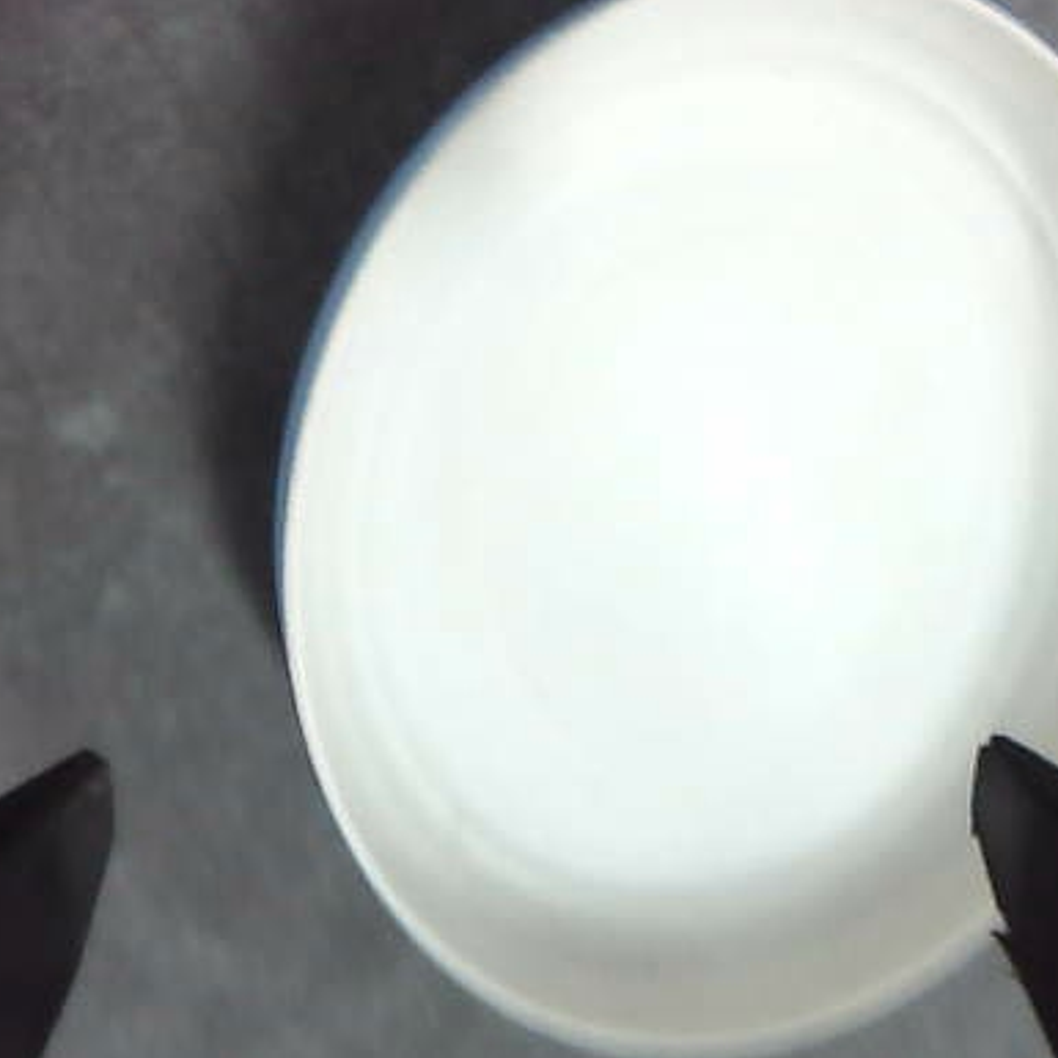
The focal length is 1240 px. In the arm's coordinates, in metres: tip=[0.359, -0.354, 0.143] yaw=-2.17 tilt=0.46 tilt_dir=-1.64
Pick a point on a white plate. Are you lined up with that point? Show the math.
White plate: pixel (743, 463)
Spot straight below the gripper: (335, 588)
Gap right in the image ≈ 0.089 m
Gap up in the image ≈ 0.016 m
Image right, in the arm's axes = (cos(yaw), sin(yaw)) = (cos(-2.17), sin(-2.17)) = (-0.564, -0.826)
Image up, in the arm's axes = (-sin(yaw), cos(yaw)) = (0.826, -0.564)
Move = gap right × image right + gap up × image up = 0.089 × (-0.564, -0.826) + 0.016 × (0.826, -0.564) = (-0.037, -0.083) m
Target = tip + move = (0.359, -0.354) + (-0.037, -0.083) = (0.322, -0.437) m
Distance to move = √((-0.037)² + (-0.083)²) = 0.091 m
Lined up (within 0.02 m)? 0.091 ≥ 0.02, so no
